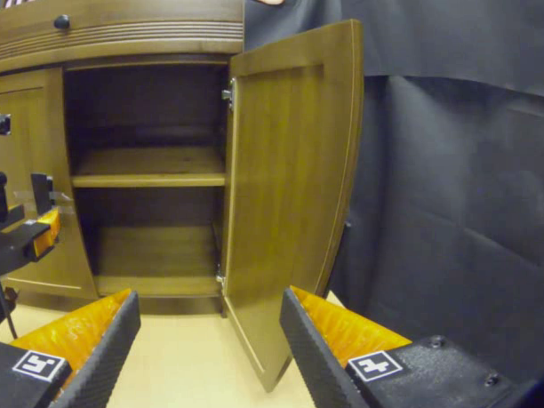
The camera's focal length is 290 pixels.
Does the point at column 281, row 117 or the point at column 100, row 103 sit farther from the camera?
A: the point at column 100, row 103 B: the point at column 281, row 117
A
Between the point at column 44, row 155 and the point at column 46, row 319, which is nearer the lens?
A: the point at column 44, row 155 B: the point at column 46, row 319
A
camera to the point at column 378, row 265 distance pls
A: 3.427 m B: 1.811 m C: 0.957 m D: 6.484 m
C
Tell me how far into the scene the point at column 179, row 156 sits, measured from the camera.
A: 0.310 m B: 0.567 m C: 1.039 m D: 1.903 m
B
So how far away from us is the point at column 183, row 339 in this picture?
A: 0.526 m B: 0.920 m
A
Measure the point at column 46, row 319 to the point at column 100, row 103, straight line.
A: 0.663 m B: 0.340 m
A
